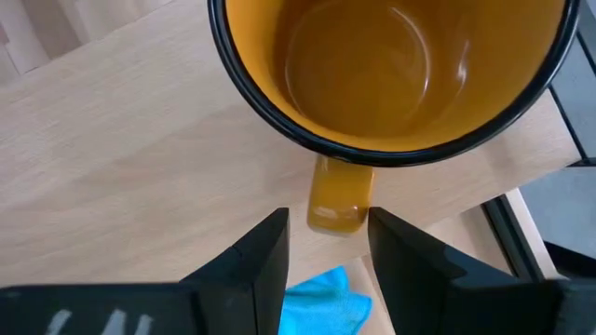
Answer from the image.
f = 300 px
<question>right or left: which way should the amber mug be moved, in this photo, to come into line with the gripper?</question>
<answer>Left</answer>
<question>Quick one: is the blue cloth @ (x=323, y=310) farther from the lens than the amber mug, or closer?</question>
<answer>Farther</answer>
<question>Would carrying the blue cloth @ (x=323, y=310) to the handle move it farther from the camera or closer to the camera?</question>
<answer>Closer</answer>
<question>So, is the handle more than 3 cm away from the straight line the gripper's pointing along? Return a boolean.</question>
<answer>False</answer>
<question>In the photo, compared with the handle, is the blue cloth @ (x=323, y=310) down or up?</question>
<answer>Down</answer>
<question>If the amber mug were slid to the handle, which way would it move in the image, down or up?</question>
<answer>Down</answer>
